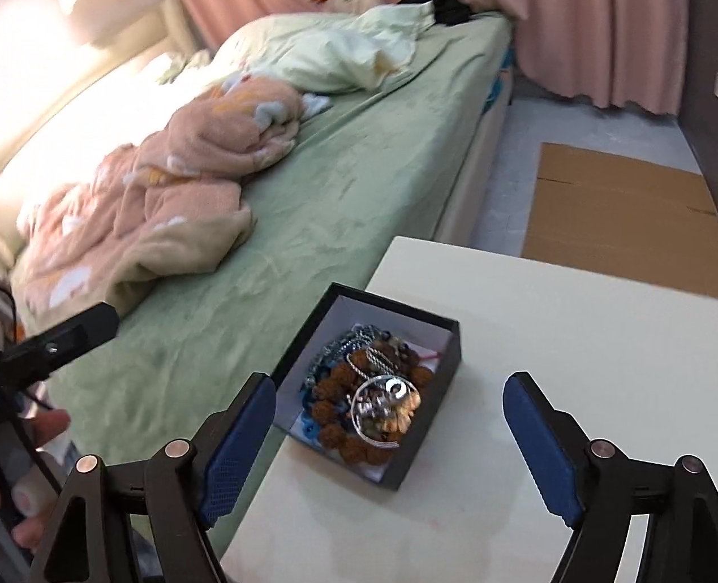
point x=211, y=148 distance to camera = 17.0 in
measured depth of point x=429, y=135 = 19.4 in
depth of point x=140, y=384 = 13.7 in
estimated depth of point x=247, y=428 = 3.4 in
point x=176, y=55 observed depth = 59.6 in
